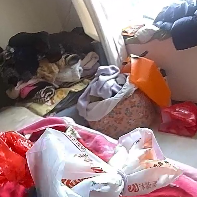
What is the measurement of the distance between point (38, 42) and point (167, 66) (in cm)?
114.1

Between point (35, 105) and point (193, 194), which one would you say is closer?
point (193, 194)

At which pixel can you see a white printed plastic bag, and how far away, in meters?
[75,170], 0.106 meters

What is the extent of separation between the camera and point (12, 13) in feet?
7.758

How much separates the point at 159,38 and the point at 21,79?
4.081 ft

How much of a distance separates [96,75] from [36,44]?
0.614 metres

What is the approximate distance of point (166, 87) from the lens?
155.4cm

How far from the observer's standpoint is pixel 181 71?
155.2 cm

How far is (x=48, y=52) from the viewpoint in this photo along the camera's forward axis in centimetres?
172.3

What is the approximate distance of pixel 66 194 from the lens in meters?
0.091

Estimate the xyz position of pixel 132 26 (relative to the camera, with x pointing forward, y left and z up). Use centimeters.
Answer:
(192.4, -36.5, 73.1)

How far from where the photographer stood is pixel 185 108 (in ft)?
4.836

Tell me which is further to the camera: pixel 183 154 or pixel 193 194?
pixel 183 154

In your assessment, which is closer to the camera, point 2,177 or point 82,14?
point 2,177

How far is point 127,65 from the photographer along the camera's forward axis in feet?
5.569

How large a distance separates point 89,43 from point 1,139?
1.943m

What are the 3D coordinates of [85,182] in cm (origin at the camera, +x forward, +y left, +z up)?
(10.1, 0.6, -4.5)

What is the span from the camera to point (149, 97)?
1.562 meters
